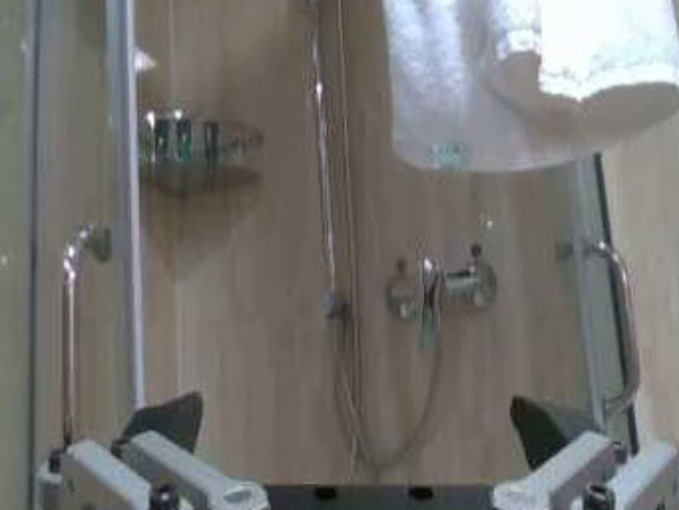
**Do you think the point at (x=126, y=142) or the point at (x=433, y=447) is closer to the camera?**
the point at (x=126, y=142)

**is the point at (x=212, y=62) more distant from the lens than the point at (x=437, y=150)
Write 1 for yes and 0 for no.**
1

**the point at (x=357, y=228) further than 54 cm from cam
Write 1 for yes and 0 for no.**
1

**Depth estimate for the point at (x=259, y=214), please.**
129 cm

